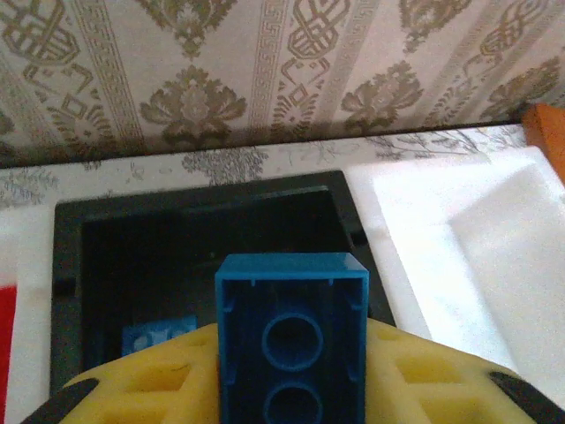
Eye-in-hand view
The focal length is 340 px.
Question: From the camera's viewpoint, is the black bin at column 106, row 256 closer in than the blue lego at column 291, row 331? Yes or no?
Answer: no

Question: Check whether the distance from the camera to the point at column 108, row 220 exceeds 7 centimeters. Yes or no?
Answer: yes

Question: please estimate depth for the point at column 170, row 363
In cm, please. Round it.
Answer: about 7 centimeters

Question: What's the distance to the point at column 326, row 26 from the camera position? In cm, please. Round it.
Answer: about 20 centimeters

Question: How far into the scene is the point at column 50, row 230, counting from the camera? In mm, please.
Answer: about 125 millimeters

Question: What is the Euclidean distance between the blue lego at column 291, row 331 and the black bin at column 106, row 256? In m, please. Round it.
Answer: about 0.10 meters

